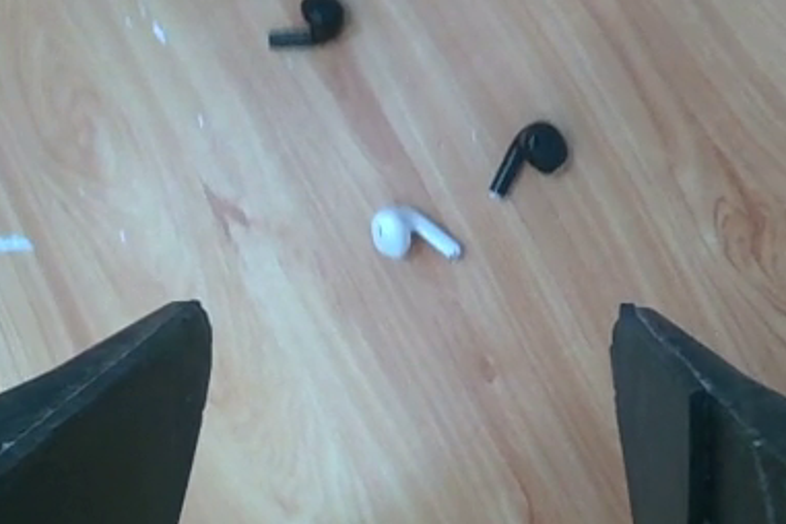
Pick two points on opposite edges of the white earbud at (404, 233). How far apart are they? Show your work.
Actual size ~ 2.6 cm
Edge pixels: (372, 233), (446, 233)
Apparent size = 446 - 372 = 74 px
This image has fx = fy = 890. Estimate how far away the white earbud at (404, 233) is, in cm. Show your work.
Distance from the camera = focal length * actual size / apparent size = 890 * 2.6 / 74 = 31.3 cm
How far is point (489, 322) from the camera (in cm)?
31.2
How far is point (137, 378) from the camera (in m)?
0.12
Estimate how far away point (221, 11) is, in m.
0.33
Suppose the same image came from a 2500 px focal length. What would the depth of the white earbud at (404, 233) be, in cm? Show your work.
Distance from the camera = focal length * actual size / apparent size = 2500 * 2.6 / 74 = 87.8 cm
